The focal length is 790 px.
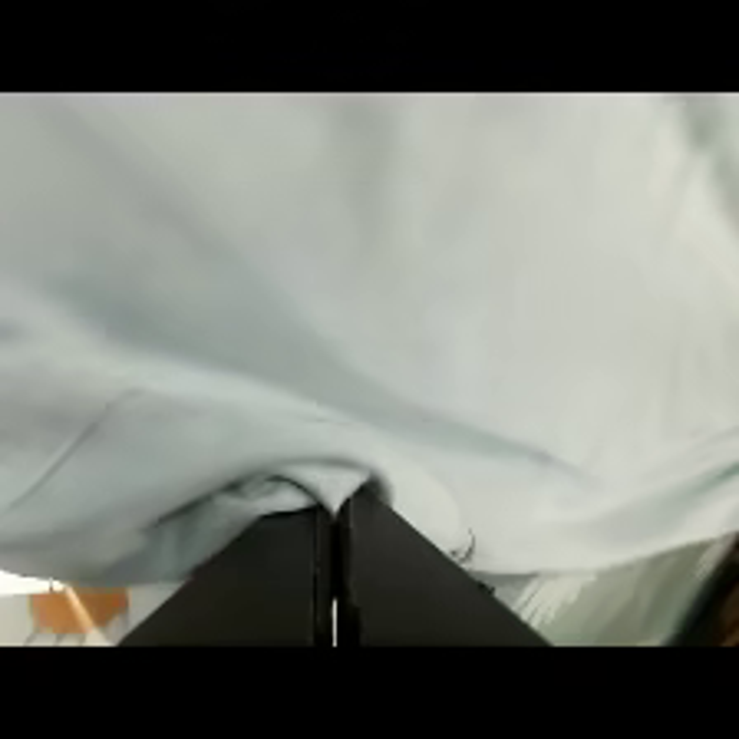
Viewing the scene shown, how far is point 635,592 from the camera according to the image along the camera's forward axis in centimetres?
56.3

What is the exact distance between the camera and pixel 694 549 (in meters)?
0.620

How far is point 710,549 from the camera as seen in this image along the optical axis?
0.654 meters

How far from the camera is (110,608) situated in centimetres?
22.3

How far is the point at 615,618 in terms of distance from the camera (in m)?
0.558

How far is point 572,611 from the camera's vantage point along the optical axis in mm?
494

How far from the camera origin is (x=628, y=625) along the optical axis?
0.585m
